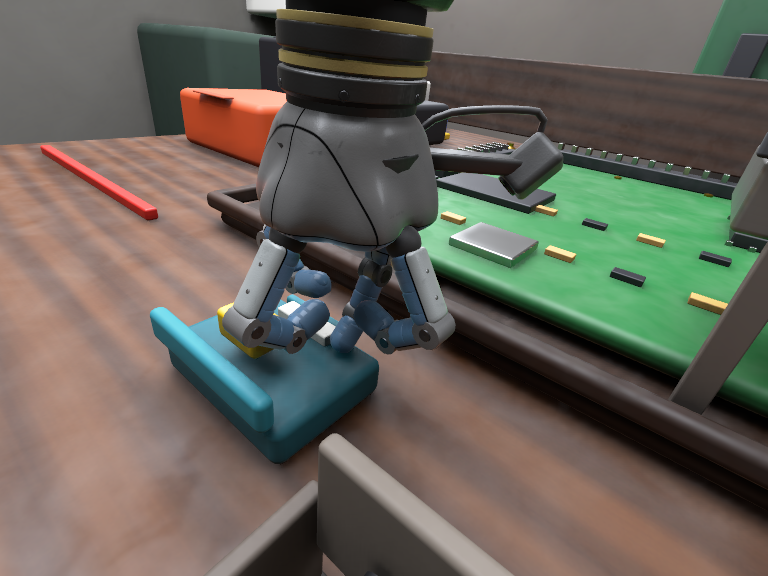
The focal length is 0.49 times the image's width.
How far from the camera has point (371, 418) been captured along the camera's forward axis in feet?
0.75

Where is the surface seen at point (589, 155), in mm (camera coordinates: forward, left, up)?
(725, -380, 245)

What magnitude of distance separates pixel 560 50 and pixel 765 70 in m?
0.72

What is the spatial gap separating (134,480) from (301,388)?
0.09 m

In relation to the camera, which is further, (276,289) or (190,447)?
(190,447)

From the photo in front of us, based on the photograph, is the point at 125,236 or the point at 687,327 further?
the point at 125,236

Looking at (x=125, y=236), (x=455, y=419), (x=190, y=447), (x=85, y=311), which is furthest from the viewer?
(x=125, y=236)

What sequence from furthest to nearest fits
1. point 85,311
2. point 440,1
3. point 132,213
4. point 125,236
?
point 132,213 > point 125,236 > point 85,311 > point 440,1

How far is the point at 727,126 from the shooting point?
3.094 ft

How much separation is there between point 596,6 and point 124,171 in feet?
5.44

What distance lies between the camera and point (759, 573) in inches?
6.88

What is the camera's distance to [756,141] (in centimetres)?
92.0

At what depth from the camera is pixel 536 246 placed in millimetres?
353

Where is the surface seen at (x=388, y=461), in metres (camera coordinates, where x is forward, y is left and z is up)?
(0.206, -0.002, -0.091)

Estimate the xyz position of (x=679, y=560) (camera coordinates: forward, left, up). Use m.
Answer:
(0.176, -0.133, -0.123)

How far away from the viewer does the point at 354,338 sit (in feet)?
0.76

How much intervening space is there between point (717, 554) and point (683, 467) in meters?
0.05

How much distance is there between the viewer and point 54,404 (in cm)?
21.7

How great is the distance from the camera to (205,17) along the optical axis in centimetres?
186.3

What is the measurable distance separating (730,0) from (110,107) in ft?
7.20

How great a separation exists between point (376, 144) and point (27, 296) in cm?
31.7

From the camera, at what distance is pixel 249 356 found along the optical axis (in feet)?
0.68

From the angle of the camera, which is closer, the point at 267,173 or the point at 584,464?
the point at 267,173
